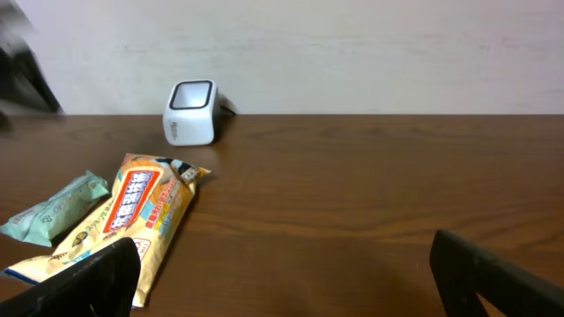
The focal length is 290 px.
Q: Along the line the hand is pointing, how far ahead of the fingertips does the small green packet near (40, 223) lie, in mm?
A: 183 millimeters.
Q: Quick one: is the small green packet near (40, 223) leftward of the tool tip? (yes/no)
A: Yes.
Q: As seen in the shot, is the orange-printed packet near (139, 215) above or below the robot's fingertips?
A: Above.
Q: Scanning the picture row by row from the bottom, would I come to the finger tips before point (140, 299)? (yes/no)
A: No.
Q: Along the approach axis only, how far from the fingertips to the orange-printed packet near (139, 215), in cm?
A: 17.6 centimeters.
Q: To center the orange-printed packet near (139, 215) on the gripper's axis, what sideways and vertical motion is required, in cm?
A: 14.9 centimeters to the left; 11.0 centimeters down.
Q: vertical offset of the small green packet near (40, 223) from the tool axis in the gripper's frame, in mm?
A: 127 millimeters down.
